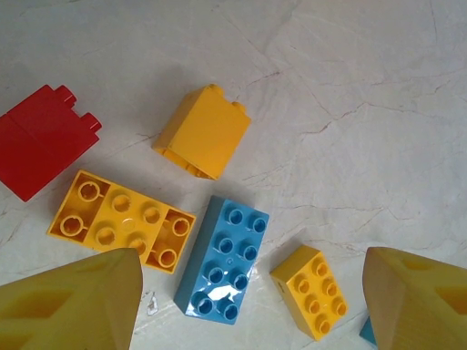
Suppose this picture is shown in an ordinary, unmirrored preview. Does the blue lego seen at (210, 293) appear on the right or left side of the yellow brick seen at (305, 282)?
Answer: left
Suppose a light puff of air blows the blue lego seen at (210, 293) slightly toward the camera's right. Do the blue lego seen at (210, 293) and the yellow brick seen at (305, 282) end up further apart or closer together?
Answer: closer together
